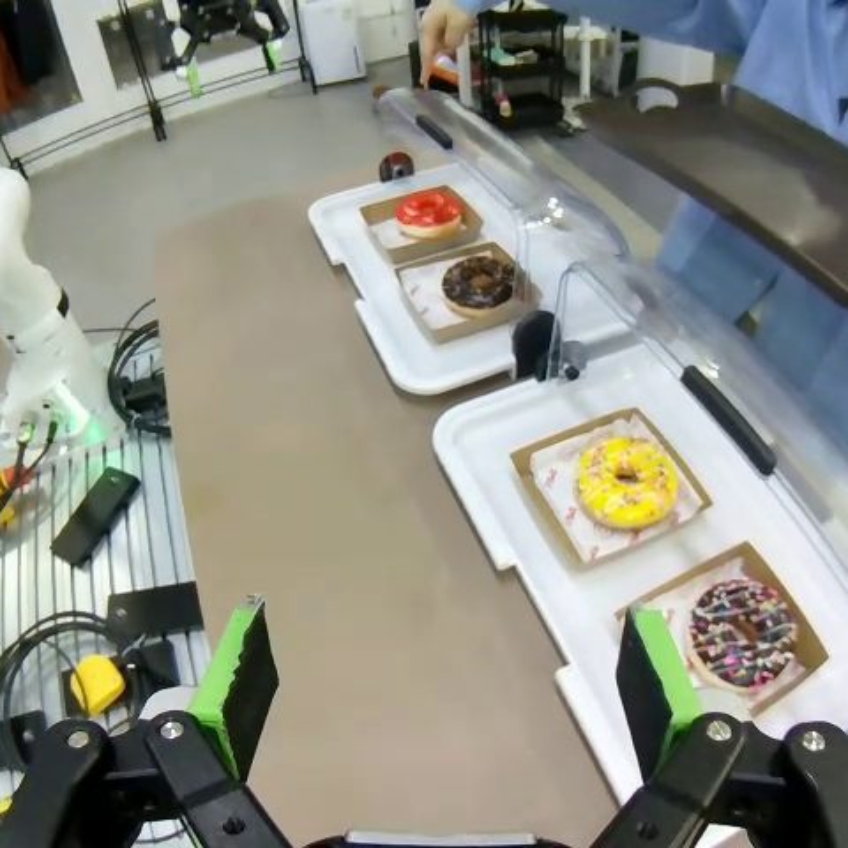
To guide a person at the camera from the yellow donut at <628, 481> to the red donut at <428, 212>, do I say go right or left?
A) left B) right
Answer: A) left
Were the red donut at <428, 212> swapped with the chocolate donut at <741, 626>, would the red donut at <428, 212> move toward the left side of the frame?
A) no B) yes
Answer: A) no
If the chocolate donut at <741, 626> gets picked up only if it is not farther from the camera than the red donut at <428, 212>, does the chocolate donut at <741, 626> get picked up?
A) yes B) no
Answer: A) yes
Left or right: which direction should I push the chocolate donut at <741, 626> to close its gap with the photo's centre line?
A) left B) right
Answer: A) left
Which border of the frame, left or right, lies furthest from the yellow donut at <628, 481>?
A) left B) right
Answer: A) left
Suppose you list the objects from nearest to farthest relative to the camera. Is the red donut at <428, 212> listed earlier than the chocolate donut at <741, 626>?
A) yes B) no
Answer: B) no
